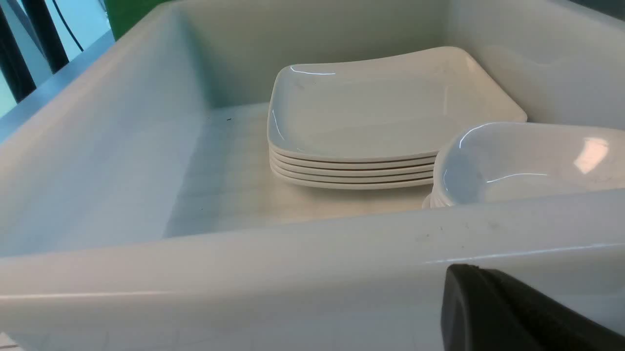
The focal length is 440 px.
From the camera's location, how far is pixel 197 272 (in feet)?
0.468

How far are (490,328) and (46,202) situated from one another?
251mm

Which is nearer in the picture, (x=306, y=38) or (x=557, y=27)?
(x=557, y=27)

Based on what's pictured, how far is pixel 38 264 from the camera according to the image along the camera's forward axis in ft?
0.500

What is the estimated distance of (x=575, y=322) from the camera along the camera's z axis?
0.087 metres

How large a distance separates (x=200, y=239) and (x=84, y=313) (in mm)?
43

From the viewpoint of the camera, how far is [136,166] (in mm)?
367

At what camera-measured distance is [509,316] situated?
8.9cm

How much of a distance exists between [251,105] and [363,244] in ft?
1.607

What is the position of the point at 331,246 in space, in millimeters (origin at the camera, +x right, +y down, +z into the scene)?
(5, 22, 145)

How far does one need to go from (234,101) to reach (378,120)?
0.254m

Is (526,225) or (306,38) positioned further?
(306,38)

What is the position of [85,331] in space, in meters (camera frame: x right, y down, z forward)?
(-0.077, 0.051, 0.150)

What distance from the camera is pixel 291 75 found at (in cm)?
52.8

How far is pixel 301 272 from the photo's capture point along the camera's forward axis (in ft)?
0.454

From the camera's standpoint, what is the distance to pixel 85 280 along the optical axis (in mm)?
145

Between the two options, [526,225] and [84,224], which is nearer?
[526,225]

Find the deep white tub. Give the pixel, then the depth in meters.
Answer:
[244, 273], 0.140 meters
